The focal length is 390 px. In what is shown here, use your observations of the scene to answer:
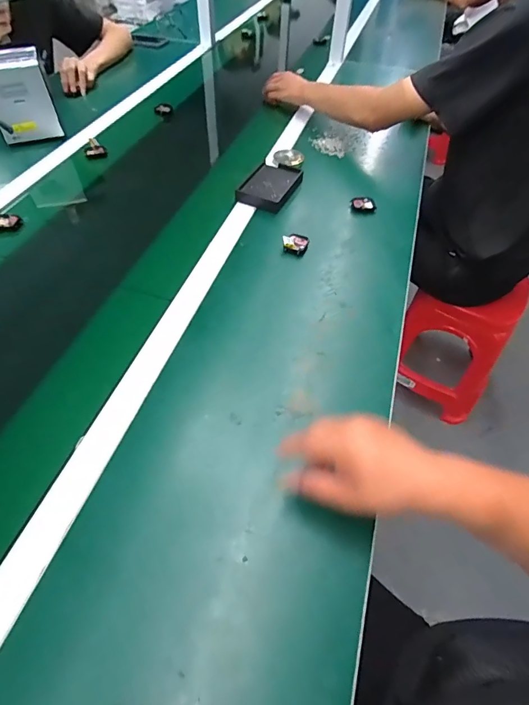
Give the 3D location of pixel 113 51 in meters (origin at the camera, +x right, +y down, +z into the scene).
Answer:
(-0.466, -0.931, 1.210)

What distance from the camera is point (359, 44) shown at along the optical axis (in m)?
1.864

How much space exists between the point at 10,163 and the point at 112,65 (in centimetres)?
57.2

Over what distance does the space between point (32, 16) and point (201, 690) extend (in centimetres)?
159.9

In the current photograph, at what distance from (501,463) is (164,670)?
1.220 m

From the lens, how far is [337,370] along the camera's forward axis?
53.1 cm

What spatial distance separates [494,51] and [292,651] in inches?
36.82

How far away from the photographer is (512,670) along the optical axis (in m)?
0.352

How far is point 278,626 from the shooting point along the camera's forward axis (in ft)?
1.199

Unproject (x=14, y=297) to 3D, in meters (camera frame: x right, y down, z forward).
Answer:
(-0.429, -0.095, 0.673)

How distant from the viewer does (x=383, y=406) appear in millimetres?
502

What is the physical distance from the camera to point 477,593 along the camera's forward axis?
896mm

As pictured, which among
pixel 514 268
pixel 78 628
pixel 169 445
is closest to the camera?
pixel 78 628

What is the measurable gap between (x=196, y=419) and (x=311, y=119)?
0.858 meters

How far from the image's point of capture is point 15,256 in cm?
68.4

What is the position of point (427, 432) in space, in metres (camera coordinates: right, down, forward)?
(0.533, 0.261, 1.279)

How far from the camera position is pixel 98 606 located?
0.364 metres

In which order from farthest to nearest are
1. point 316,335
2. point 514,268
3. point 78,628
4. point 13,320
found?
point 514,268 → point 13,320 → point 316,335 → point 78,628

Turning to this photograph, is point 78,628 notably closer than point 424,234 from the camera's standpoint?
Yes

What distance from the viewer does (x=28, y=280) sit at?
700 millimetres

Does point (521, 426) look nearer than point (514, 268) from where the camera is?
No

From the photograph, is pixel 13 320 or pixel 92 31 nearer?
pixel 13 320

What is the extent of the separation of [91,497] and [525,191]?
962 mm
